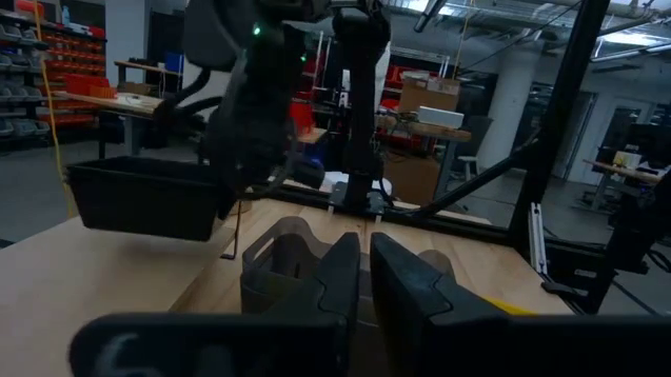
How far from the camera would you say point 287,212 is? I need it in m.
around 0.731 m
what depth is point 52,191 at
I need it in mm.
around 2712 mm
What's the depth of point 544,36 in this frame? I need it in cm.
around 467.0 cm
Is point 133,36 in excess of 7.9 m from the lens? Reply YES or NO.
NO
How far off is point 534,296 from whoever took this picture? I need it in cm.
around 55.0 cm
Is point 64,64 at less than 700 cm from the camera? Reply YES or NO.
YES
